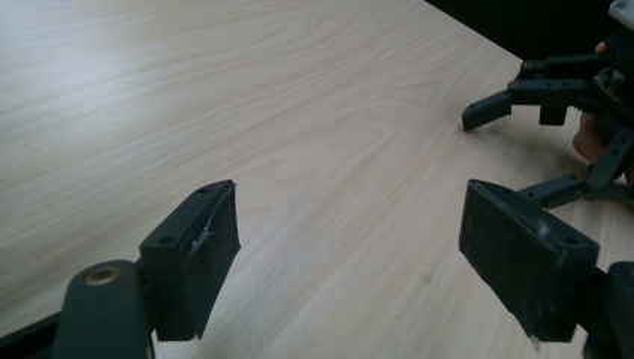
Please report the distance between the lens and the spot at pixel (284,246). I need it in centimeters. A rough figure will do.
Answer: Approximately 17 cm.
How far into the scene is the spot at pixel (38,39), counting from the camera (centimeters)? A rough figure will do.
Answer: Depth: 21 cm.
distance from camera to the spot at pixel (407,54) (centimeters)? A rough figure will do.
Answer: About 35 cm from the camera.
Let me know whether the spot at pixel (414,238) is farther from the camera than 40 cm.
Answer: no
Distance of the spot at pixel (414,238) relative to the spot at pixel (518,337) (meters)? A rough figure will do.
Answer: ~0.07 m
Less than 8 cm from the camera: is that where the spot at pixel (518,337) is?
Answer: no
